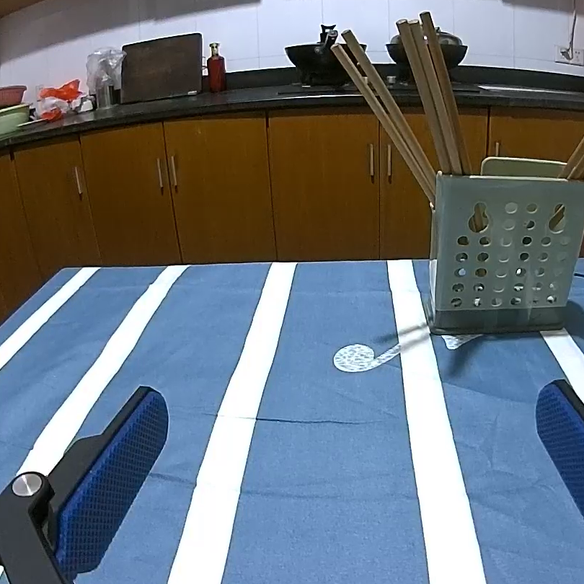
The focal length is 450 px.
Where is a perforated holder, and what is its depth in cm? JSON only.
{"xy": [507, 229], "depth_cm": 33.9}
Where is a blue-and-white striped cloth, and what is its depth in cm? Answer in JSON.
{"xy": [352, 525], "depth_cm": 21.1}
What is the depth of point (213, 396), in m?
0.307
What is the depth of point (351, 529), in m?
0.209
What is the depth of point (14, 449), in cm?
23.0
